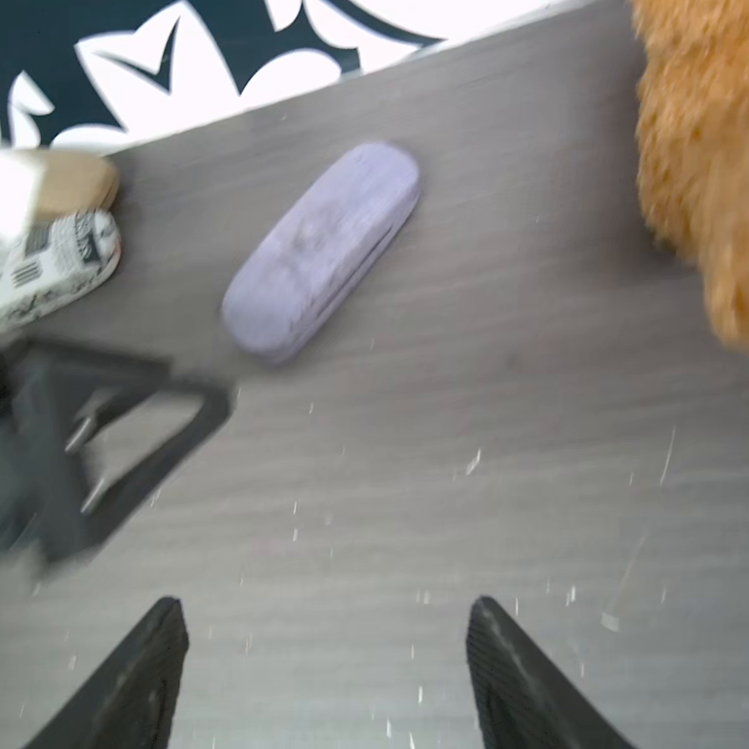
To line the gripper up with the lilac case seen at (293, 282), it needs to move 28 millimeters left.
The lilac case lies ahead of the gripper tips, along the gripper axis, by 216 millimeters.
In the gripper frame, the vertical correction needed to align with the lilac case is 11 millimeters up.
